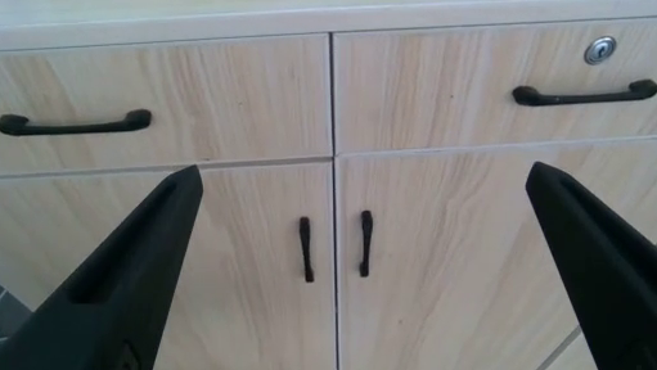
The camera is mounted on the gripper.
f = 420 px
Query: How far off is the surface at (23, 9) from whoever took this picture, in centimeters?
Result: 33.5
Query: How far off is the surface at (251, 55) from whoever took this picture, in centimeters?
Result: 34.5
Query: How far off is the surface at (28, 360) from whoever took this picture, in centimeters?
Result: 6.3
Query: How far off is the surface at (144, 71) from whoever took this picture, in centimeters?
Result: 34.7
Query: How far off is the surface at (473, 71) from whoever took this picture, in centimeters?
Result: 38.2
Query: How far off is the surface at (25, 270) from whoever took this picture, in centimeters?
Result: 59.1
